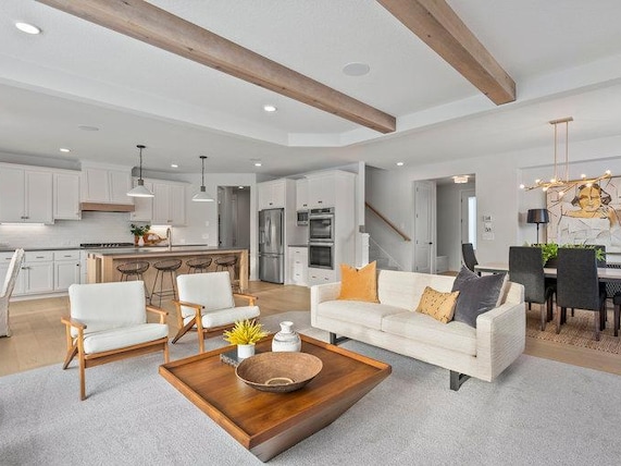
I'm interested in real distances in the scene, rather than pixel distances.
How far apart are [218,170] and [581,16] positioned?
7.06 metres

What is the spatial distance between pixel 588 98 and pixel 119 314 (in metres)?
5.17

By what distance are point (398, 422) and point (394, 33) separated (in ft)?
9.12

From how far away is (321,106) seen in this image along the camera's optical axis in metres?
3.87

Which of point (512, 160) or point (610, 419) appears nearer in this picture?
point (610, 419)

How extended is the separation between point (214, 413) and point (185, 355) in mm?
1961

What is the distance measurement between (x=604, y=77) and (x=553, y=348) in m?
2.59

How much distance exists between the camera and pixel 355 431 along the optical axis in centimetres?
212

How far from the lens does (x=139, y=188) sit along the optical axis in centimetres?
597

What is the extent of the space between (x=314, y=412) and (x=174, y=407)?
1.23 metres

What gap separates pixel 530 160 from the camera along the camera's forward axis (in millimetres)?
6022

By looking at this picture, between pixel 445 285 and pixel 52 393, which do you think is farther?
pixel 445 285

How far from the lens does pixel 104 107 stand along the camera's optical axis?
386 centimetres

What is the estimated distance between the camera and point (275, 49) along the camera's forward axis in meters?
3.03

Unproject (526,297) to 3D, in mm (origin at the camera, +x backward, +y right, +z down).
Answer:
(-4243, 2627, 785)

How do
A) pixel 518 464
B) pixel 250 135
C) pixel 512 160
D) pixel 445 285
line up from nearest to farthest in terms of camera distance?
pixel 518 464 < pixel 445 285 < pixel 250 135 < pixel 512 160

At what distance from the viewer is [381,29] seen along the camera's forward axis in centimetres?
270

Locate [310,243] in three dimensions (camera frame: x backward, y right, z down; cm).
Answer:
(-759, 1, 22)

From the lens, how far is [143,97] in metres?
3.97

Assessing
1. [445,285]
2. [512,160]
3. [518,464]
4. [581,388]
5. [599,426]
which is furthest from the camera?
[512,160]

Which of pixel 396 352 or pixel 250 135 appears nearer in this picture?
pixel 396 352

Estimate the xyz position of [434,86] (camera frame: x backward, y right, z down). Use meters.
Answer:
(-3.72, 1.31, -1.54)

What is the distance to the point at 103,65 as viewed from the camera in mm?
3314
